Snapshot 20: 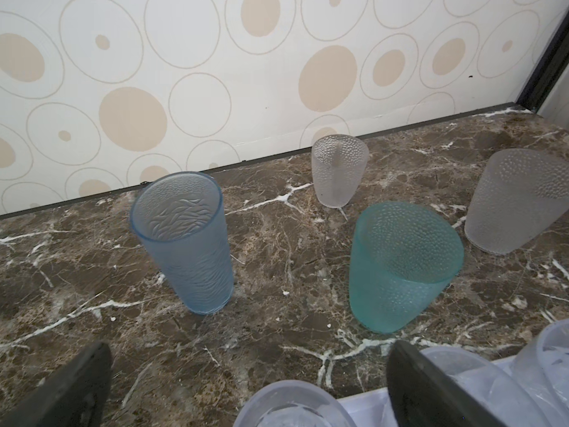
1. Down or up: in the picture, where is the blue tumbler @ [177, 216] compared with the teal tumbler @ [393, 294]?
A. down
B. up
B
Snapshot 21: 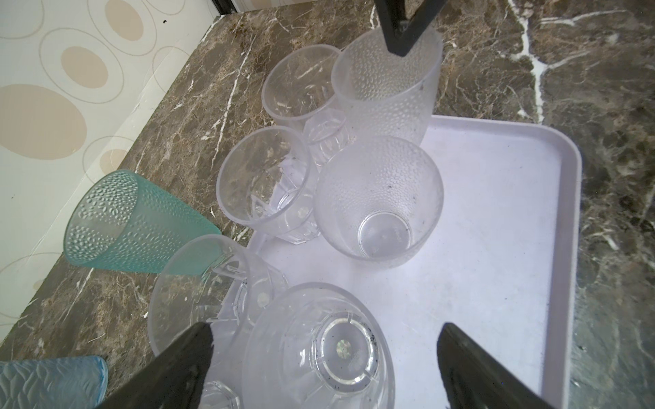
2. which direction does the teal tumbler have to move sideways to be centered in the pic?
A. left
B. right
B
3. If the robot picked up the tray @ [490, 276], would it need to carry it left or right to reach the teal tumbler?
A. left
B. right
A
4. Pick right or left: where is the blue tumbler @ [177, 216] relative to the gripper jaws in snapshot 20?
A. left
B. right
A
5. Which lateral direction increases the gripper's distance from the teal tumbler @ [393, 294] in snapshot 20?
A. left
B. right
A
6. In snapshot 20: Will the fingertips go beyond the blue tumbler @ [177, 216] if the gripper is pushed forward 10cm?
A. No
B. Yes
A
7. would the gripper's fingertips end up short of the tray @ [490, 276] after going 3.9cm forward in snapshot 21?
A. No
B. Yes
B
